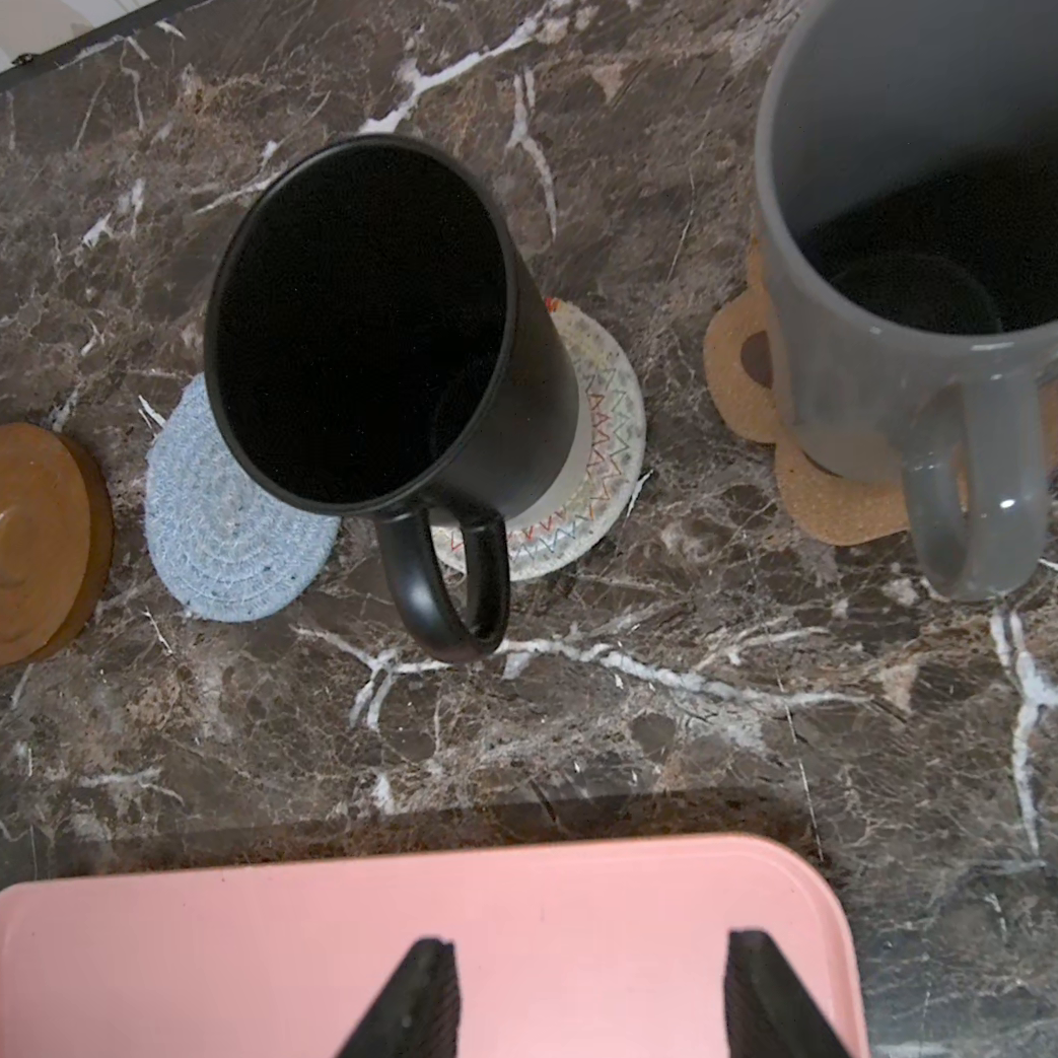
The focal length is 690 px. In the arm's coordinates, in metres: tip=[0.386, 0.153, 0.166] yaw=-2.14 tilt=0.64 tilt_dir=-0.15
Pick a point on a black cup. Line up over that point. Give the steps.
Black cup: at (368, 328)
Where the gripper would land: (714, 784)
Error right in the picture ≈ -0.098 m
Error up in the picture ≈ 0.140 m
Picture right, in the arm's axes = (cos(yaw), sin(yaw)) = (cos(-2.14), sin(-2.14)) = (-0.539, -0.842)
Picture up, in the arm's axes = (-sin(yaw), cos(yaw)) = (0.842, -0.539)
Move = error right × picture right + error up × picture up = -0.098 × (-0.539, -0.842) + 0.140 × (0.842, -0.539) = (0.171, 0.007) m
New position = tip + move = (0.386, 0.153) + (0.171, 0.007) = (0.557, 0.160) m
Length of the move = √(0.171² + 0.007²) = 0.171 m
Already lined up (within 0.02 m)? 0.171 ≥ 0.02, so no
